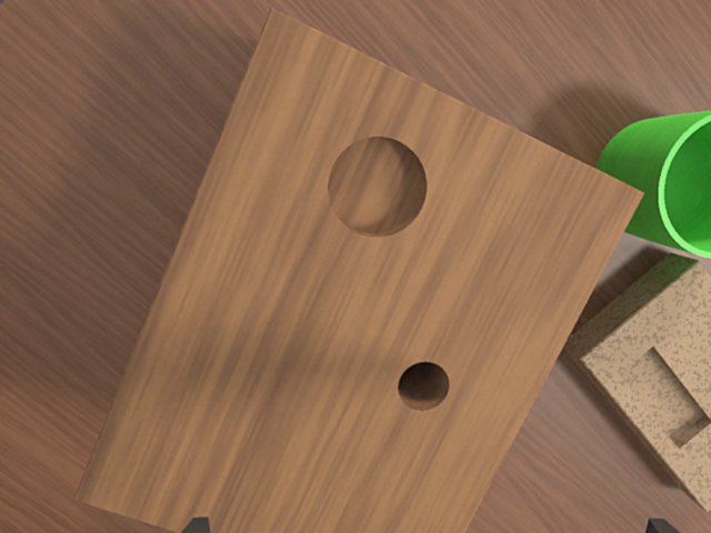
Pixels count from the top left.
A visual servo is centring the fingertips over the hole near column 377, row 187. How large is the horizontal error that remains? Approximately 5.8 cm.
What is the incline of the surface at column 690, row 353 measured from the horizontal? Approximately 0 degrees.
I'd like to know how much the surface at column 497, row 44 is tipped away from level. Approximately 0 degrees.
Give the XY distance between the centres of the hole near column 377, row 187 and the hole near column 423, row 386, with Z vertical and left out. Approximately 5.2 cm.
